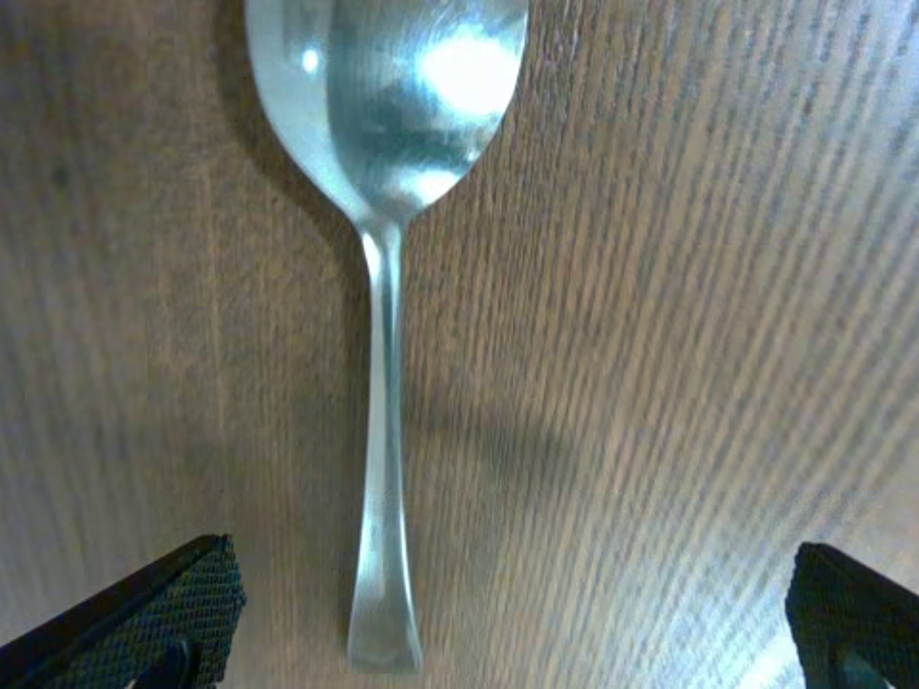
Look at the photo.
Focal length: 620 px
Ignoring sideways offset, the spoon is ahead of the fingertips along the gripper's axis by 37 mm.
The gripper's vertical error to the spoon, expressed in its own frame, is 69 mm up.
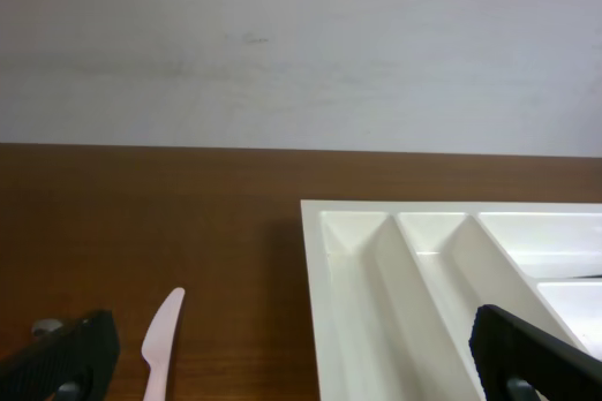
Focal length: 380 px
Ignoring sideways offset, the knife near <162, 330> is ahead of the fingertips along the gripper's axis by 143 mm.
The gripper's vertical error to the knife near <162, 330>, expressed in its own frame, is 150 mm down.
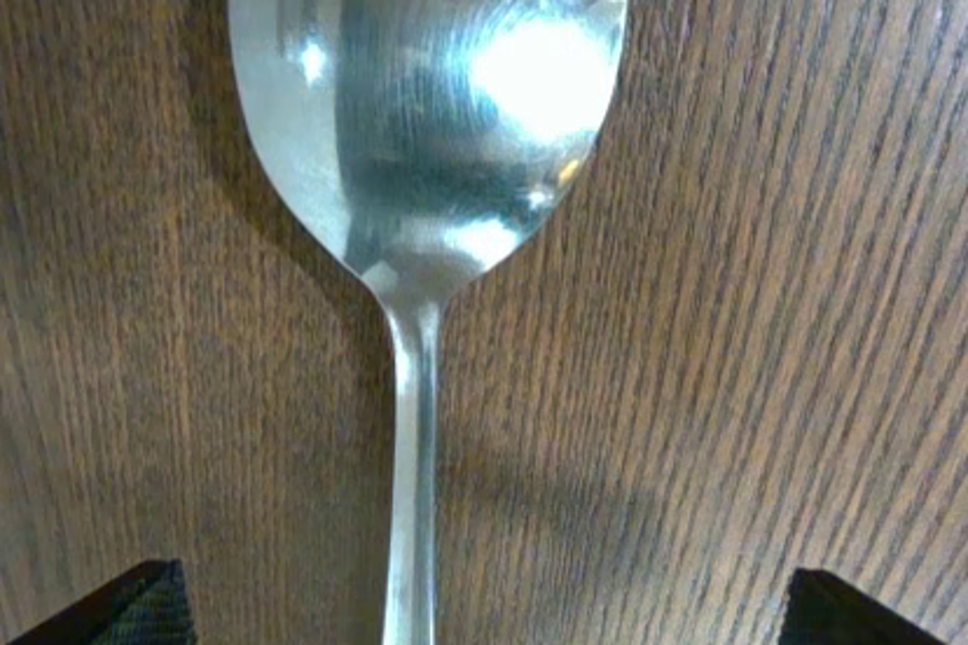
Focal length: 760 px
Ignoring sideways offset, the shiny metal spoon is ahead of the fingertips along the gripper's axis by 15 mm.
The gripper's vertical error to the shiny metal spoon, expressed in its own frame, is 68 mm up.
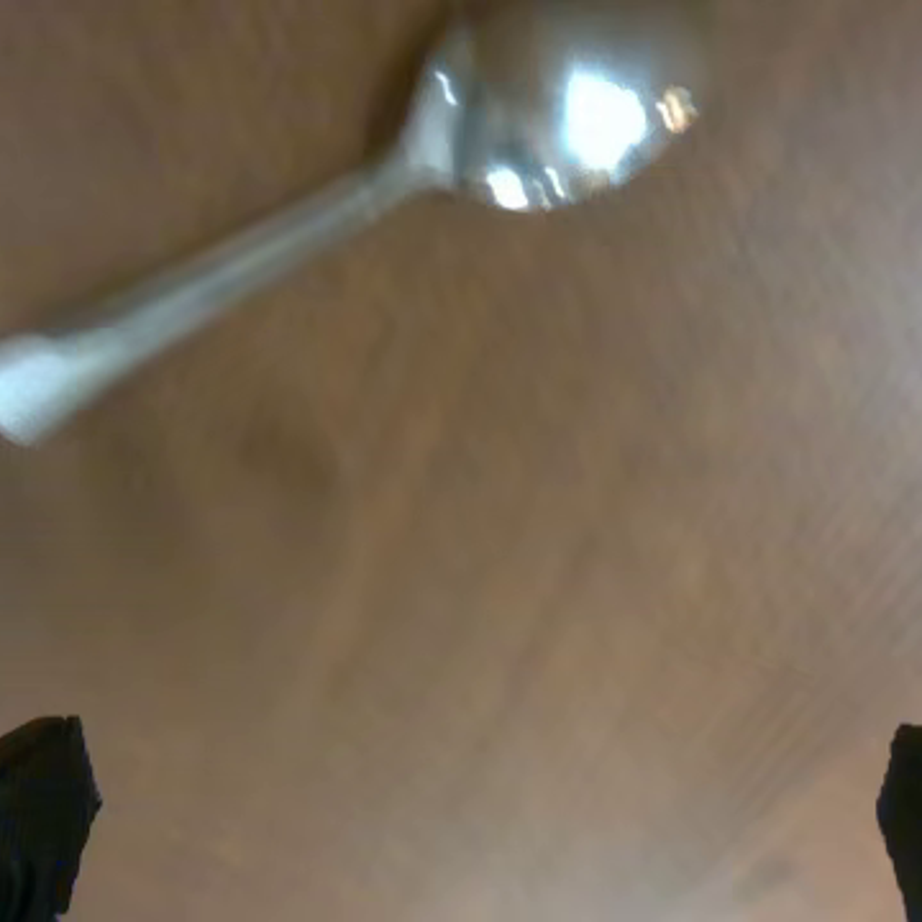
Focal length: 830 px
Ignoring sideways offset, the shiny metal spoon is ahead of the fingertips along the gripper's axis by 119 mm.
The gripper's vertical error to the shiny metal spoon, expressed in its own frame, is 68 mm up.
